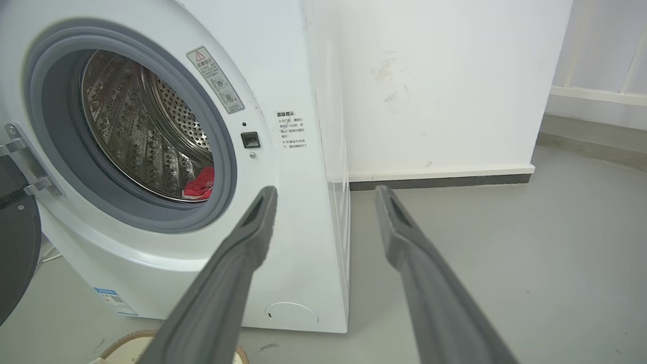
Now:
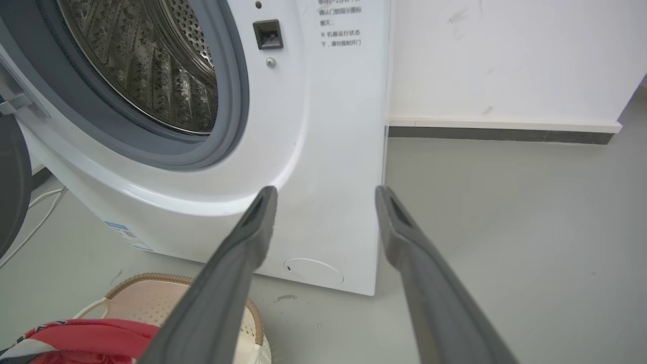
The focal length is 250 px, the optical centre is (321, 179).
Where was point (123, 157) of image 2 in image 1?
[124, 225]
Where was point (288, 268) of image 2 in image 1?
[269, 315]
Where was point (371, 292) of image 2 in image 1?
[344, 329]
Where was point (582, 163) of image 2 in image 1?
[509, 200]
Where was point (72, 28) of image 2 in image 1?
[90, 124]
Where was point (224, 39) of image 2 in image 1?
[220, 142]
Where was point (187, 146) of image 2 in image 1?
[181, 212]
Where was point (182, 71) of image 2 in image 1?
[170, 148]
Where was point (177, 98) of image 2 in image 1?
[166, 171]
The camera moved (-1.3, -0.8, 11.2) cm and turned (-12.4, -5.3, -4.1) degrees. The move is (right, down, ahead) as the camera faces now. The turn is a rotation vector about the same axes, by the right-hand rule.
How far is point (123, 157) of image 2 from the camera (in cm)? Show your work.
In image 1: (124, 225)
Lens distortion: small
Without the rotation = (124, 225) rotated by (12.4, 5.3, 4.1) degrees = (160, 157)
Shift in x = 160 - 123 = 37 px
Pixels from centre = 160 - 321 = -161 px
Depth = (focal length * move right - pixels from centre * move ahead) / shift = (250 * (-1.3) - (-161) * 11.2) / 37 = (-325 - (-1803.2)) / 37 = 1478.2 / 37 = 40.0 cm
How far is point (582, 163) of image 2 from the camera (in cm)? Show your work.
In image 1: (509, 200)
Lens distortion: too large to triangulate
Depth: about 68.4 cm
